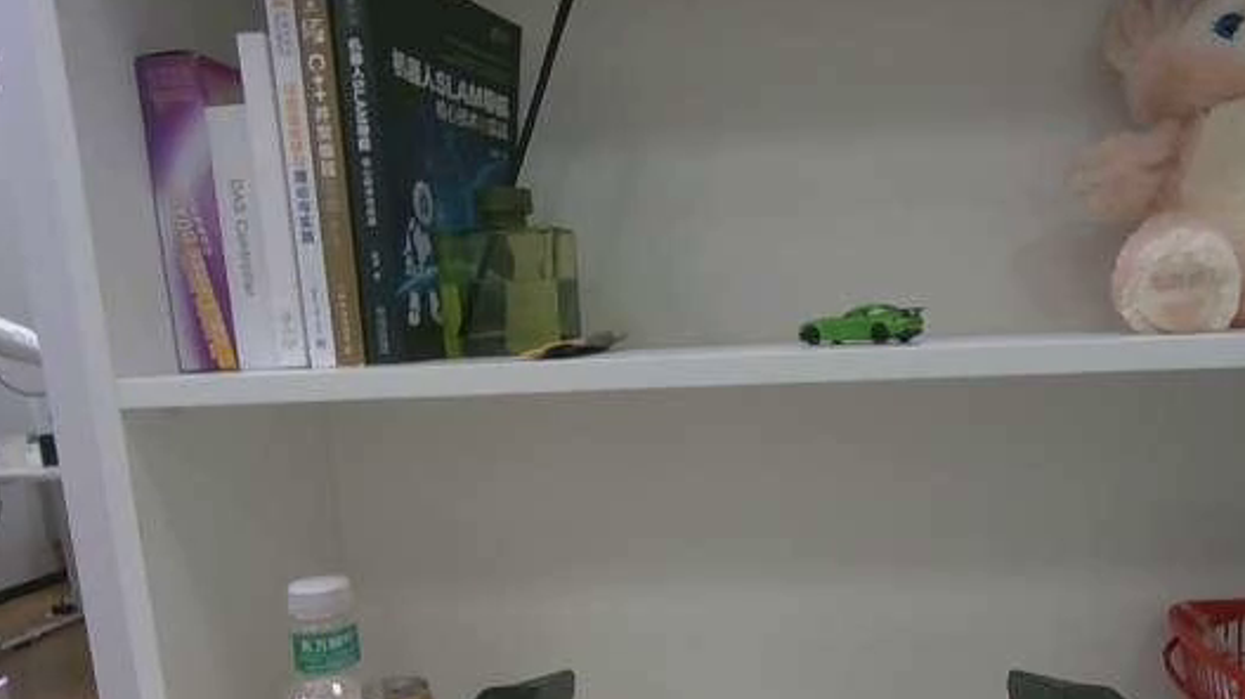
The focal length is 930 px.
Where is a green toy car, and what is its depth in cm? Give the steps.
Location: (861, 322)
Edges: (801, 327), (924, 322)
Size in pixels = √((924 - 801)² + (327 - 322)²) = 123 px
Actual size ≈ 8.0 cm
Depth = focal length · actual size / size in pixels = 930 · 8.0 / 123 = 60.5 cm
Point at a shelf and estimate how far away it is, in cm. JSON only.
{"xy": [790, 364], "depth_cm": 53.7}
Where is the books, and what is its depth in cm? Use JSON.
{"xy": [331, 159], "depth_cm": 58.7}
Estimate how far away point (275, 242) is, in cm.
60.0
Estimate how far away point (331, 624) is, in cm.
61.2
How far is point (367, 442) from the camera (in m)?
0.81
